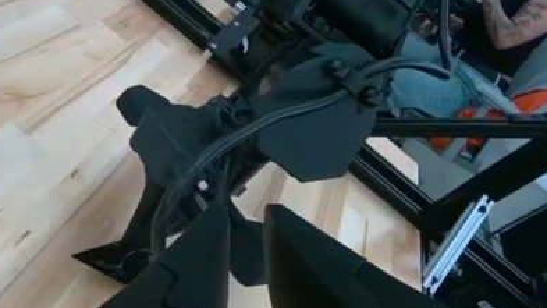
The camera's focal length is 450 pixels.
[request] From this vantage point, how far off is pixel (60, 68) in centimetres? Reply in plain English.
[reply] Somewhere near 45.6 cm.
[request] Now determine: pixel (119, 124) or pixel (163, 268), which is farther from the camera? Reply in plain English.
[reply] Pixel (119, 124), by depth.
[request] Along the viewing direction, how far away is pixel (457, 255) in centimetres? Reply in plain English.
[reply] The depth is 65.6 cm.
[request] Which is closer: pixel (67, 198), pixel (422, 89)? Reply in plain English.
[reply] It looks like pixel (67, 198) is nearer.
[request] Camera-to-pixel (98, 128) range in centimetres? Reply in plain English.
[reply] It's roughly 43.7 cm from the lens.
